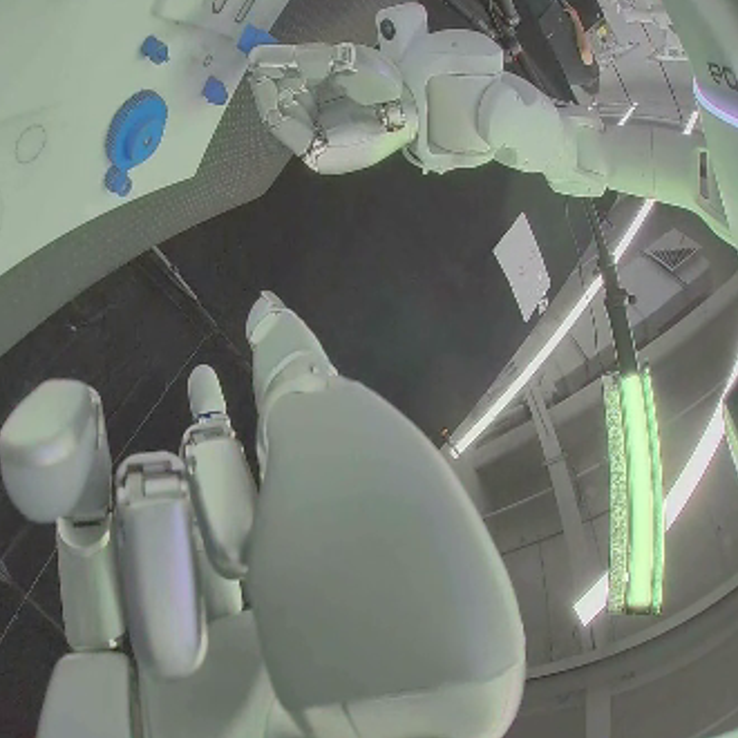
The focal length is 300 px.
- Which lies at the greater depth: the point at (x=124, y=164) or the point at (x=488, y=334)?
A. the point at (x=124, y=164)
B. the point at (x=488, y=334)
- B
- Identify the one closer to the camera: the point at (x=150, y=265) or the point at (x=412, y=408).
A. the point at (x=412, y=408)
B. the point at (x=150, y=265)
- B
- From this vantage point, how far off is the point at (x=455, y=314)?
A. 83.4 cm
B. 118.4 cm
- B
- From this vantage point, how far off is the point at (x=511, y=305)?
A. 36.0 cm
B. 123.4 cm
C. 19.4 cm
D. 66.6 cm
- B
- How far is the point at (x=441, y=238) from me, looking through this camera?
A. 520.9 cm
B. 1132.8 cm
C. 239.5 cm
D. 110.1 cm
- D
